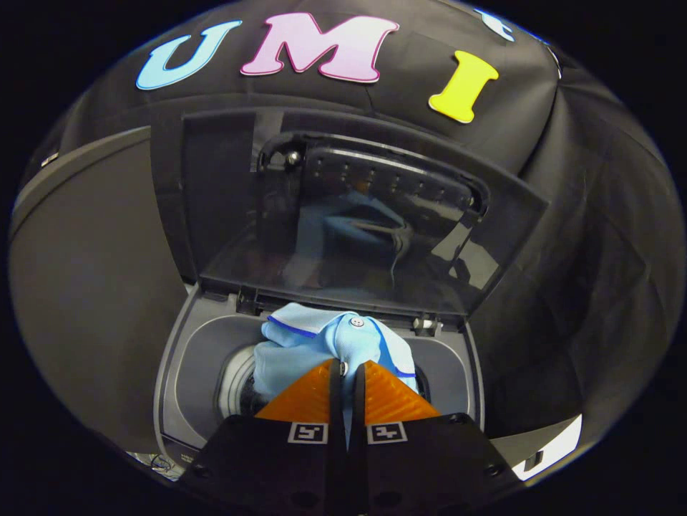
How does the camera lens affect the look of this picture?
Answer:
It gives a wide, curved fisheye view with black corners.
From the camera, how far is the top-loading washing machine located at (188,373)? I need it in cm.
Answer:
18.3 cm.
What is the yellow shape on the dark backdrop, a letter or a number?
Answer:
Letter
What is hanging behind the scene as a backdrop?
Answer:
Dark, wrinkled fabric
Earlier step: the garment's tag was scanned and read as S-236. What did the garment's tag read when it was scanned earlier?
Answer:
The garment's tag read S-236.
